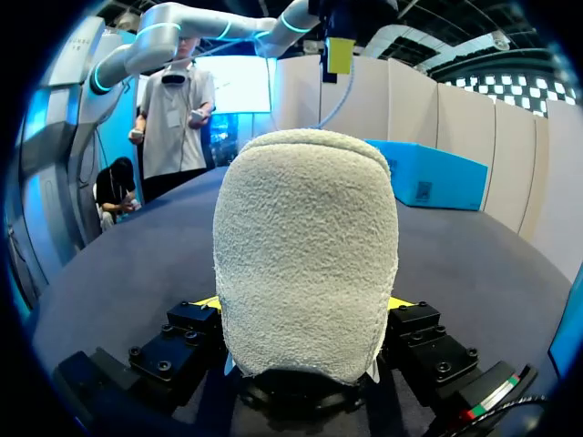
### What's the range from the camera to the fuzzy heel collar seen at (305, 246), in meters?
0.053 m

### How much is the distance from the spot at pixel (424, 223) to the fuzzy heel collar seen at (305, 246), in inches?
13.2 in

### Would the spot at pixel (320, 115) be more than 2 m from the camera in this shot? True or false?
false

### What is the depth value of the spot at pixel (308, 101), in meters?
1.637 m

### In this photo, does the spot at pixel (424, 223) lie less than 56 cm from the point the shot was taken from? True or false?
true

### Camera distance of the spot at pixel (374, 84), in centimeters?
141.1 cm

